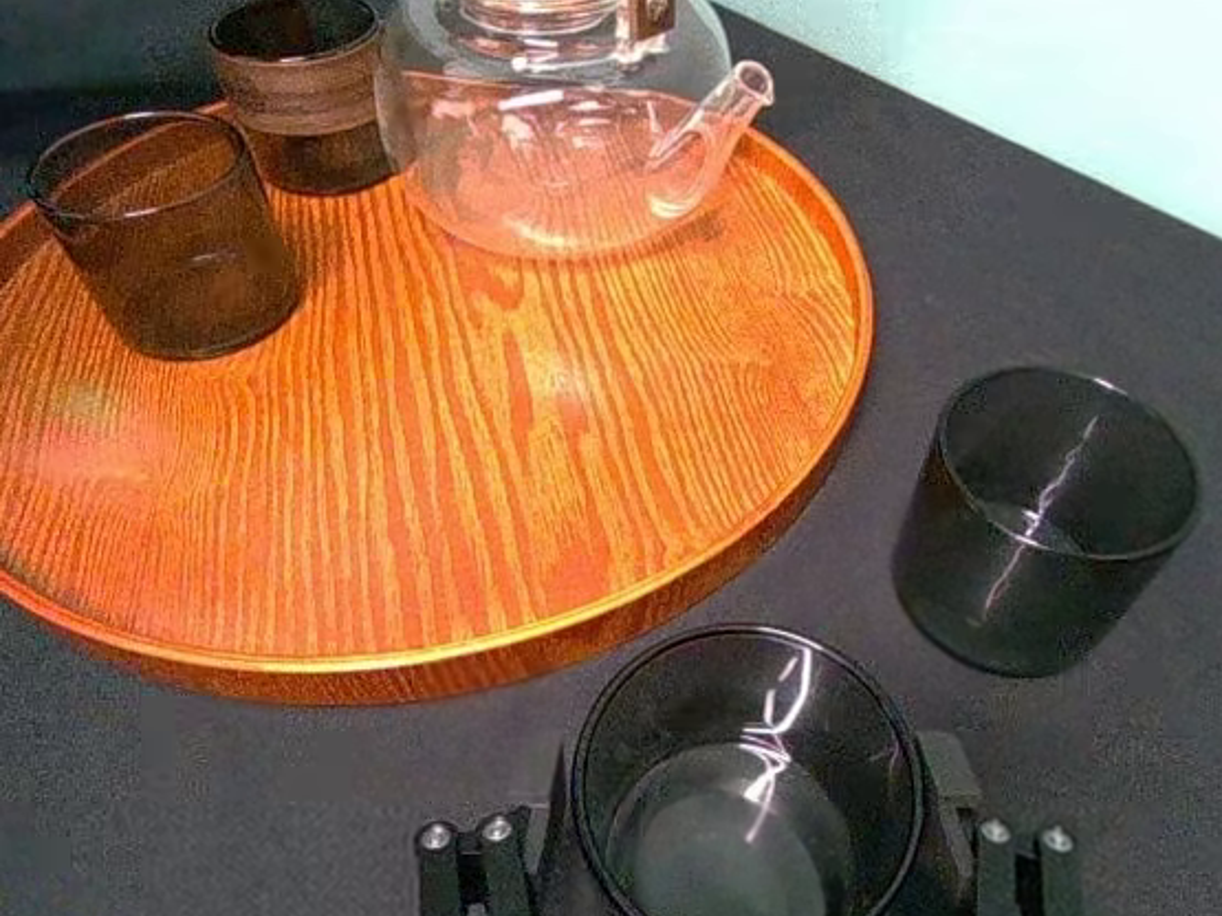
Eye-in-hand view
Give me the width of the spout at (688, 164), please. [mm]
around 20 mm
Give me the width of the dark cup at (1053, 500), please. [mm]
around 61 mm
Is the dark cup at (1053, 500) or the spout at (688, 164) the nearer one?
the dark cup
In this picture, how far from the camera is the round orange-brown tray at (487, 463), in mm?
around 277 mm
